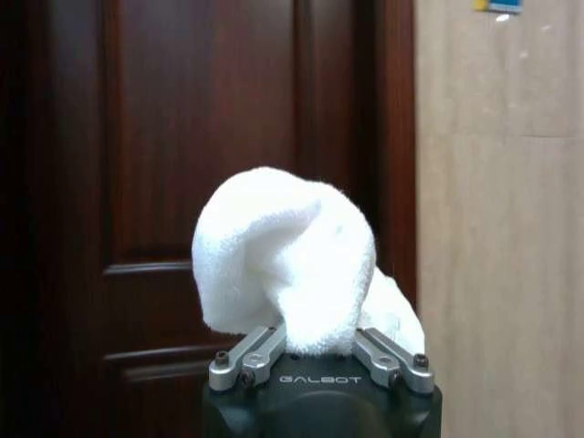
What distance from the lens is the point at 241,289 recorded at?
0.617 ft

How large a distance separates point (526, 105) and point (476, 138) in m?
0.142

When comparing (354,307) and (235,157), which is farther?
(235,157)

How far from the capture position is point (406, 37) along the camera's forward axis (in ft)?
1.990

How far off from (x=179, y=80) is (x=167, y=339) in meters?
0.425

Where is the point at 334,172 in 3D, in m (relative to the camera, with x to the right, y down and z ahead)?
(0.093, -0.086, 0.699)

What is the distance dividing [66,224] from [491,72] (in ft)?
3.093

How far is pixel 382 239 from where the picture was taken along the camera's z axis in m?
0.645

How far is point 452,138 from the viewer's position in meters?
0.638

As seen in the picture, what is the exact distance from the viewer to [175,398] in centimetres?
65.4

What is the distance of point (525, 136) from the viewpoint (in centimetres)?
66.6

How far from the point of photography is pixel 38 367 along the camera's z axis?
584 mm

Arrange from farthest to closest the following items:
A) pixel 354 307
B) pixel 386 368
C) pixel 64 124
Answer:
pixel 64 124, pixel 354 307, pixel 386 368

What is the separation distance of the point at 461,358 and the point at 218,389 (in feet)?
2.241

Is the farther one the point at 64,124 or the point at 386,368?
the point at 64,124

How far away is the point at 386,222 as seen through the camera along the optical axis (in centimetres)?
63.8

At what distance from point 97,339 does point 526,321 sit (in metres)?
0.949

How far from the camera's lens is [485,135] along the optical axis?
65.0 centimetres

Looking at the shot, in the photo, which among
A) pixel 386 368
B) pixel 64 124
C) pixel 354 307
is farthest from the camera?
pixel 64 124

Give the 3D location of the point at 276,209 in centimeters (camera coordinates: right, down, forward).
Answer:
(-1.1, -0.5, 17.4)

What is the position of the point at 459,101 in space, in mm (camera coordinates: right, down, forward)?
(358, -194, 640)
